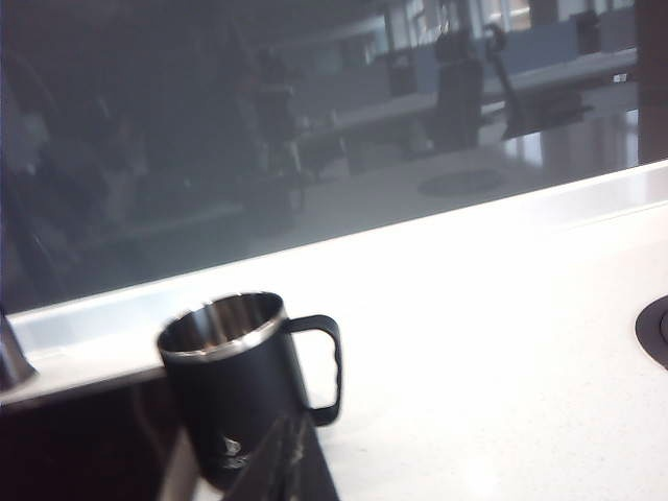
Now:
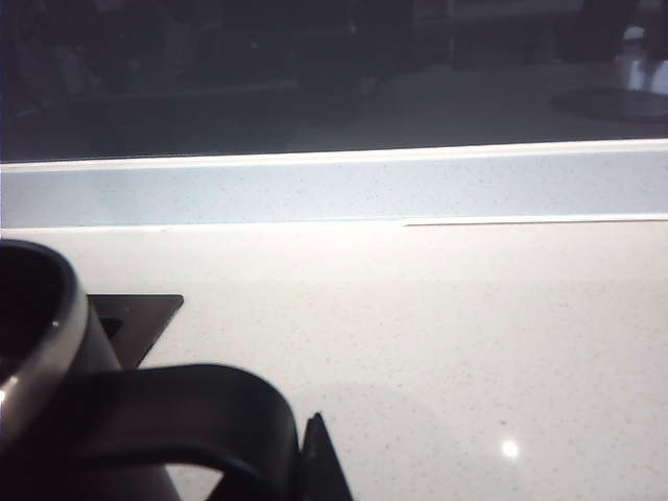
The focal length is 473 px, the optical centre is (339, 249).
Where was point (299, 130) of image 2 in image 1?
[266, 241]
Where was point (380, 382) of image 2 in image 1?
[348, 355]
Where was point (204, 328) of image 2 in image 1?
hidden
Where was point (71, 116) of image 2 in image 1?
[118, 261]
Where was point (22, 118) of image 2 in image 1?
[83, 268]
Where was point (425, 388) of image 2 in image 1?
[370, 352]
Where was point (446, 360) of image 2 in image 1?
[378, 339]
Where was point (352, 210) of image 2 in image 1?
[307, 281]
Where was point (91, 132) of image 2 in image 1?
[132, 268]
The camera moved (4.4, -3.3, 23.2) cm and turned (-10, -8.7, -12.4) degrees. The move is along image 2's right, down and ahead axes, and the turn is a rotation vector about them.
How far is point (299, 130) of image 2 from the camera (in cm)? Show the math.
Same point in image 1: (266, 241)
Lens distortion: small
Corrected for the turn = (266, 241) rotated by (10, 8.7, 12.4) degrees = (350, 150)
Shift in x = 350 − 299 = 51 px
Pixels from centre = 350 − 339 = 11 px
Depth = (focal length × move right − pixels from centre × move ahead) ÷ shift = (473 × 4.4 − 11 × 23.2) ÷ 51 = (2081.2 − 255.2) ÷ 51 = 1826 ÷ 51 = 35.8 cm
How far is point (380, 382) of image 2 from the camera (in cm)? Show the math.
Same point in image 1: (348, 355)
Lens distortion: small
Corrected for the turn = (348, 355) rotated by (10, 8.7, 12.4) degrees = (405, 279)
Shift in y = 279 − 382 = -103 px
Pixels from centre = 279 − 249 = 30 px
Depth = (focal length × move down − pixels from centre × move ahead) ÷ shift = (473 × (-3.3) − 30 × 23.2) ÷ (-103) = (-1560.9 − 696) ÷ (-103) = -2256.9 ÷ (-103) = 21.9 cm
